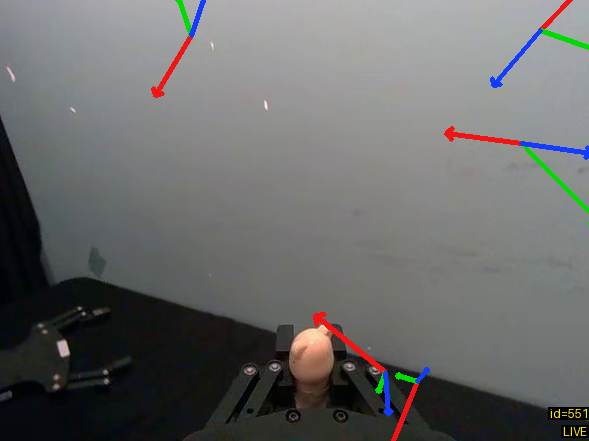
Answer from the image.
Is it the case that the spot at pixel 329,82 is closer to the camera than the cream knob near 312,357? No.
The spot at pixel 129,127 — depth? 62.8 centimetres.
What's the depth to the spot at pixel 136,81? 58.8 centimetres.
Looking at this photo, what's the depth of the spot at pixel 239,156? 53.5 centimetres.
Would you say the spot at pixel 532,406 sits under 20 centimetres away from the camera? No.
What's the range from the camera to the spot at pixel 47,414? 45.9 centimetres.
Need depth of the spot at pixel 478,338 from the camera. 44.7 centimetres.
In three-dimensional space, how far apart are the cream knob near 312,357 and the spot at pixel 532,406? 44.0 centimetres.
